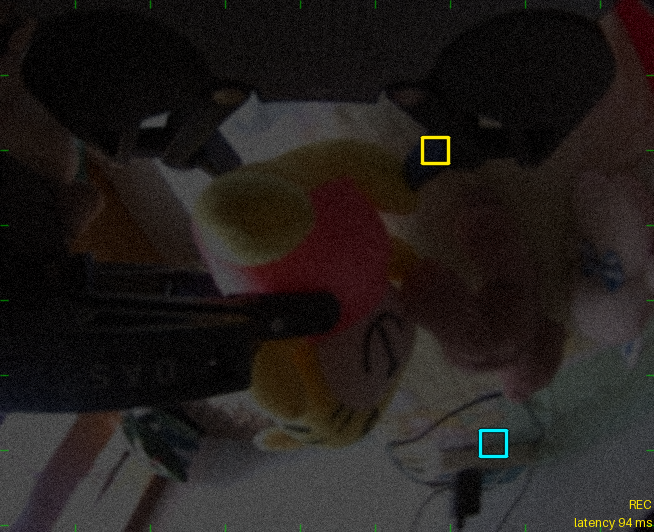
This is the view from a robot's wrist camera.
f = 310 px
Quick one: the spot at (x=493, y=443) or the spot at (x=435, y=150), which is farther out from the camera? the spot at (x=493, y=443)
